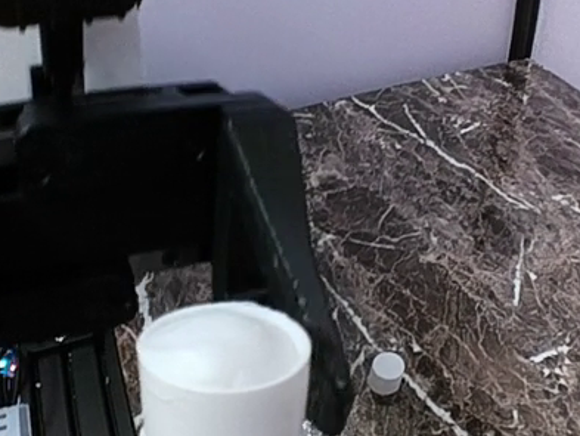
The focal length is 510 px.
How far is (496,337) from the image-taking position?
1.245 feet

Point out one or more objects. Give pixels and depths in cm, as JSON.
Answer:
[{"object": "small white cap", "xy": [387, 373], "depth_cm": 33.8}]

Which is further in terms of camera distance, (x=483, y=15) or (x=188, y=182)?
(x=483, y=15)

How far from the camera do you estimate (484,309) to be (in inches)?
15.79

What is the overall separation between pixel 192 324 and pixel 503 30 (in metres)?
0.868

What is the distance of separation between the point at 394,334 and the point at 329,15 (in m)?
0.431

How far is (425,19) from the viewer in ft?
2.280

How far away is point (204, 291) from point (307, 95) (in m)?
0.371

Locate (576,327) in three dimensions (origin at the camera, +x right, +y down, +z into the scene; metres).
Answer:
(0.246, 0.090, 0.380)

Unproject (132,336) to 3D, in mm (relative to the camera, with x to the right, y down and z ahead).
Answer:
(-126, 96, 387)

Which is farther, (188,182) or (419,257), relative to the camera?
(419,257)

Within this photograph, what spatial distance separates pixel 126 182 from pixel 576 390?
1.211 ft

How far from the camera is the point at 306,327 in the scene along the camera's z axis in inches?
3.59

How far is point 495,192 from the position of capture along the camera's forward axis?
509 mm

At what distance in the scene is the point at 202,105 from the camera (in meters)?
0.124

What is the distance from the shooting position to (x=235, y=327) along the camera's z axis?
0.060 meters

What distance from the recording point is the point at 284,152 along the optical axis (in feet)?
0.390

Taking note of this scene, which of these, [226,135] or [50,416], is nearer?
[226,135]
